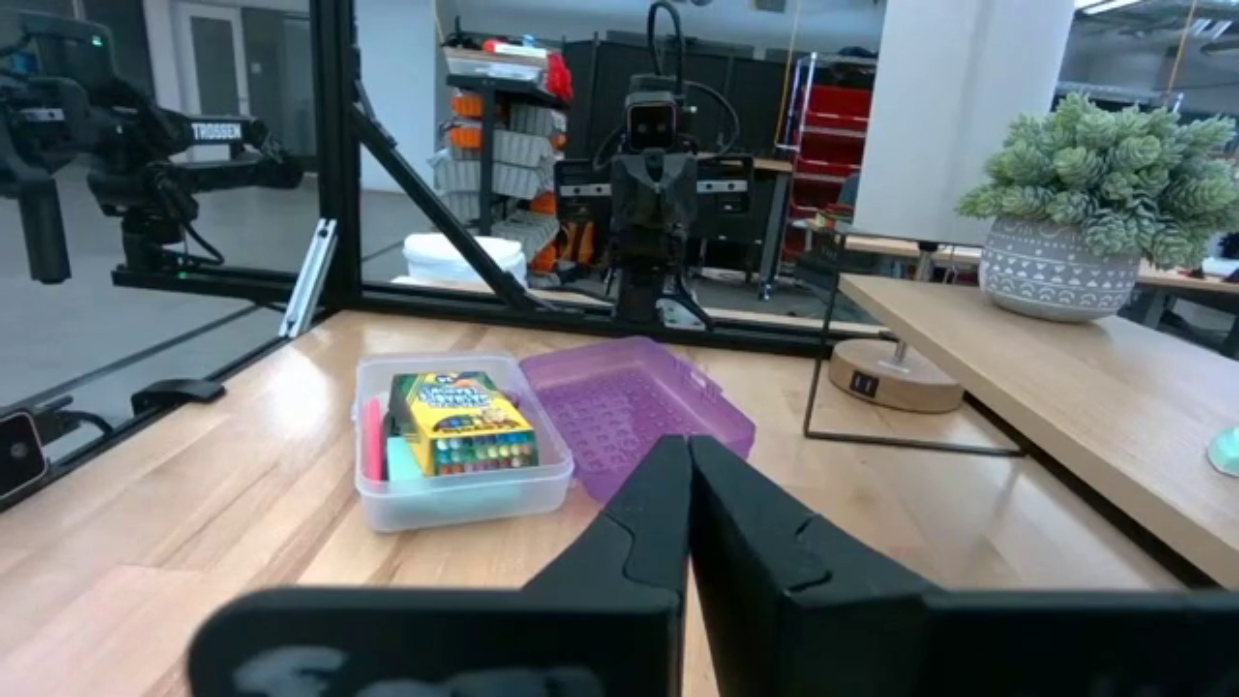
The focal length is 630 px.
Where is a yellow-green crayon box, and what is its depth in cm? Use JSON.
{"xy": [467, 432], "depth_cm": 39.8}
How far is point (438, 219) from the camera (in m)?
0.71
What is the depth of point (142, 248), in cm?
73.4
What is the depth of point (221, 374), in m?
0.54
